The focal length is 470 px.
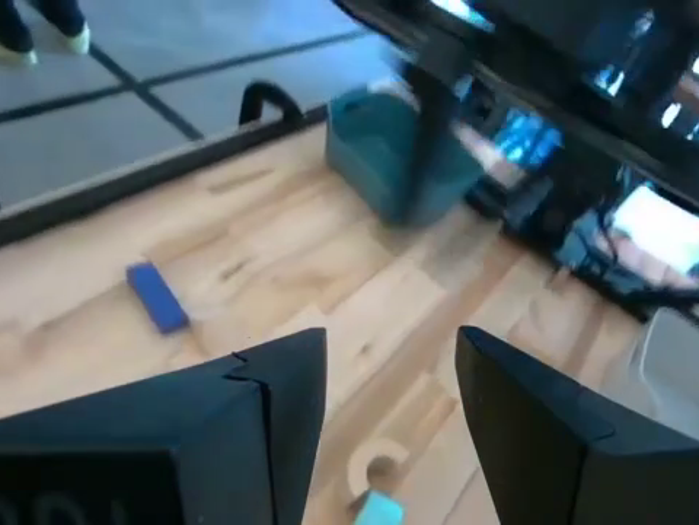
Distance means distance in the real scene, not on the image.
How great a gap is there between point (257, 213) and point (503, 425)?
50.5cm

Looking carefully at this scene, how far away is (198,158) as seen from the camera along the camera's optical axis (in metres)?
0.581

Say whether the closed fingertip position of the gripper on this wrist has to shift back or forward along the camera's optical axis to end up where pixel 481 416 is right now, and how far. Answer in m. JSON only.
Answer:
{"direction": "back", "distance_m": 0.021}

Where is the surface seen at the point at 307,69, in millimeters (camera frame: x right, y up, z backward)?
(-232, 1073, -2628)

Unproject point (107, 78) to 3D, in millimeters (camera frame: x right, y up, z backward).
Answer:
(-1062, 806, -2053)

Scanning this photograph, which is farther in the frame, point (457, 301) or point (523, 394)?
point (457, 301)

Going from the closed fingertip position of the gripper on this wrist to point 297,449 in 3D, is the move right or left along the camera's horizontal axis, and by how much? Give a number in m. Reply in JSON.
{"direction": "left", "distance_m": 0.018}

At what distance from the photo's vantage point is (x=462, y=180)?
0.588 meters

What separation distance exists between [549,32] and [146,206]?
0.459 metres

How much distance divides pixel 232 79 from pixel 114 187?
2.038 metres

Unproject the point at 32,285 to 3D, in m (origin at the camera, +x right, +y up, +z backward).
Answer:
(-0.283, -0.020, -0.416)

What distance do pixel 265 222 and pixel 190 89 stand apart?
6.234 feet

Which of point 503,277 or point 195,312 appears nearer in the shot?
point 195,312

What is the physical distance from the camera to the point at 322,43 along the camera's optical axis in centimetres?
289.4

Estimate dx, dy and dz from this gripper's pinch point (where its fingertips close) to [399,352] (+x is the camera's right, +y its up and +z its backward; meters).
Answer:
(0.041, -0.071, -0.373)

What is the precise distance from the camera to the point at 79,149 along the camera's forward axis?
1.715m

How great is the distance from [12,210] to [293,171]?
317 mm

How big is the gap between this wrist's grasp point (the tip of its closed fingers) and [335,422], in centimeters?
32.7

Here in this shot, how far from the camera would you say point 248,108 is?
0.703 metres

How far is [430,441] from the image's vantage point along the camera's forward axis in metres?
0.426

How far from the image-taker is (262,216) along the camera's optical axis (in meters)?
0.557

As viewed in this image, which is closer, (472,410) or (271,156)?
(472,410)

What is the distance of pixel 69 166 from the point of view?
5.403 feet

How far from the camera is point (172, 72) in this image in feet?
7.297

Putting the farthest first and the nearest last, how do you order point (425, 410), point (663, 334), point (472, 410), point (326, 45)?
point (326, 45) > point (663, 334) > point (425, 410) > point (472, 410)

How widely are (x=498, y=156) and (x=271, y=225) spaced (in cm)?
44.4

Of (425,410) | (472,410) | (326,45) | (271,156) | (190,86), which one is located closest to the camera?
(472,410)
